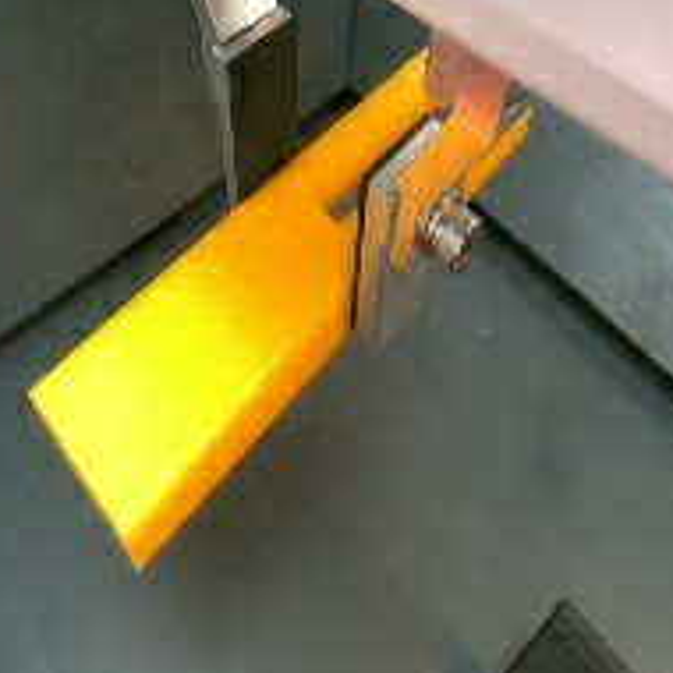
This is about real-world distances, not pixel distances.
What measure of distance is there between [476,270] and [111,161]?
181 mm

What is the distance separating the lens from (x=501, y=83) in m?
0.101

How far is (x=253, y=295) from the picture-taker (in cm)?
13.2

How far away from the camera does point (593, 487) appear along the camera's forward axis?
23.9 centimetres

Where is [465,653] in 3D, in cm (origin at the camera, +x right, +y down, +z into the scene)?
(4.6, 8.6, 20.0)

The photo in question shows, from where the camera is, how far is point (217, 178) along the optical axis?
0.280 metres

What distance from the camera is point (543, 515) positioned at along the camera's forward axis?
0.229 meters

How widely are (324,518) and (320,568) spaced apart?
0.59 inches

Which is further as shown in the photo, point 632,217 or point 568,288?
point 568,288

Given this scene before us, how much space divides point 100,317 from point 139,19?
0.104 metres

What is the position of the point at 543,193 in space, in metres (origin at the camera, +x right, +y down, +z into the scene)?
(0.101, -0.053, 0.282)

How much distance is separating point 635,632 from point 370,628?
10.0cm

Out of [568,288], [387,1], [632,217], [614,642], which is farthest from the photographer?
[387,1]

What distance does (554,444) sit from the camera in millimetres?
245

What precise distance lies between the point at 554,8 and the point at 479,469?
0.185 metres

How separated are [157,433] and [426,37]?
255mm

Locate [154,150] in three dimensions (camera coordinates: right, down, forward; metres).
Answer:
(-0.087, -0.066, 0.258)

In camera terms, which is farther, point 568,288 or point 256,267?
point 568,288

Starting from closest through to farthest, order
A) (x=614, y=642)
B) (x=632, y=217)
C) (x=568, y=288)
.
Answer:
(x=614, y=642), (x=632, y=217), (x=568, y=288)

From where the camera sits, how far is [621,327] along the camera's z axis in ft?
0.872

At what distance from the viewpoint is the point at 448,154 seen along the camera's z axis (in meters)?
0.114

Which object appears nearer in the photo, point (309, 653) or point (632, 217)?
point (309, 653)

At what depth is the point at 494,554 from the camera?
0.716 ft
